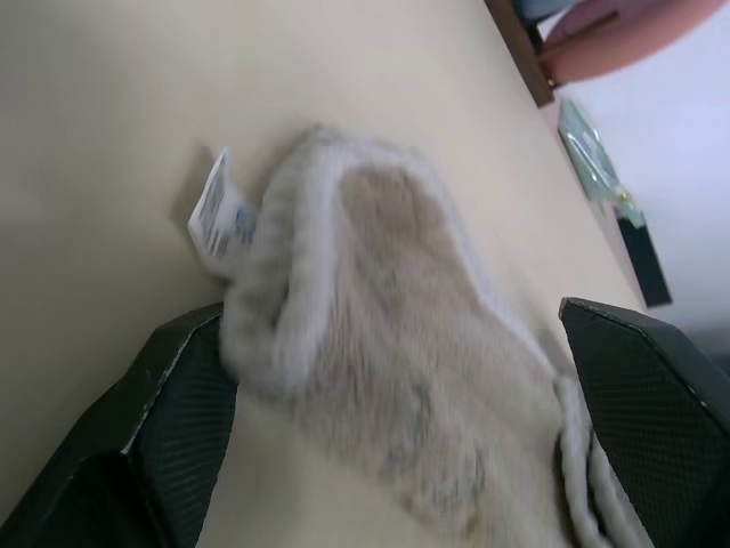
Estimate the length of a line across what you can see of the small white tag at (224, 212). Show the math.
Actual size ≈ 1.2 cm
Endpoints: (198, 201), (254, 226)
Size in pixels = √((254 − 198)² + (226 − 201)²) = 61 px
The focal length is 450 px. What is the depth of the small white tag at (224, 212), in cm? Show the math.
Distance = focal length × actual size ÷ size in pixels = 450 × 1.2 ÷ 61 = 8.9 cm
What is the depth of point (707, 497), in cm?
5.8
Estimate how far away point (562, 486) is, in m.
0.172
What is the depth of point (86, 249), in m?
0.074
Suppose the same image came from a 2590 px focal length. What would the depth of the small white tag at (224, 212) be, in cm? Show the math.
Distance = focal length × actual size ÷ size in pixels = 2590 × 1.2 ÷ 61 = 51.0 cm
